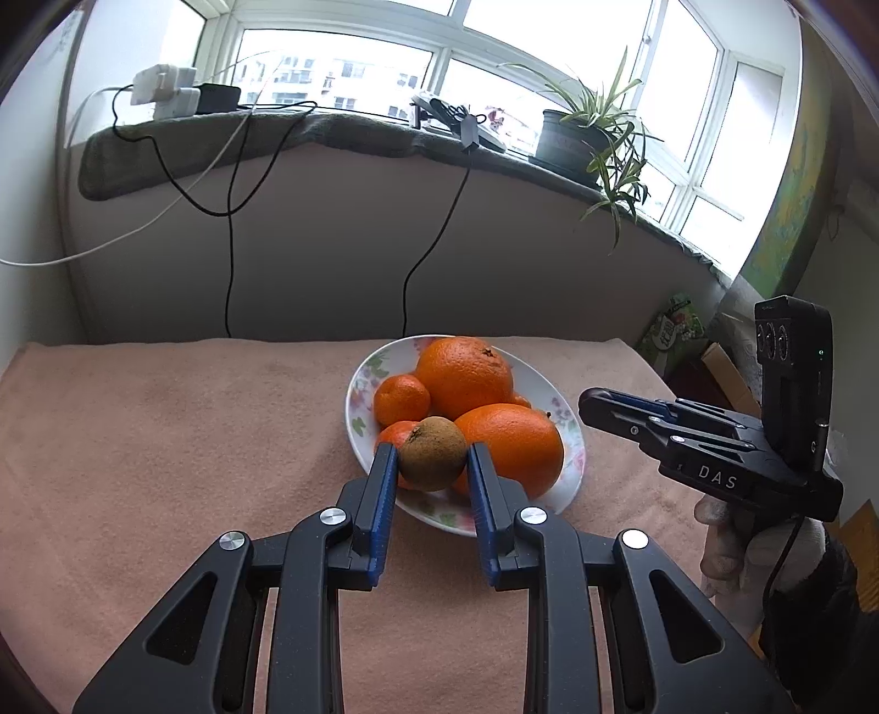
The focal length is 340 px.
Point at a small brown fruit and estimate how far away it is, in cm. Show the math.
Position in the image: (432, 462)
Edges: (407, 481), (459, 429)
Apparent size = √((459 - 407)² + (481 - 429)²) = 74 px
True size ≈ 2.7 cm
Distance from the camera = focal length · true size / apparent size = 340 · 2.7 / 74 = 12.4 cm
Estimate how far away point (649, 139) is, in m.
1.152
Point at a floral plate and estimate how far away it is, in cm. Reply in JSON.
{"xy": [444, 509], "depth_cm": 18.4}
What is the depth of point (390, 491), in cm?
10.0
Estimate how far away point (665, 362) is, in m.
0.735
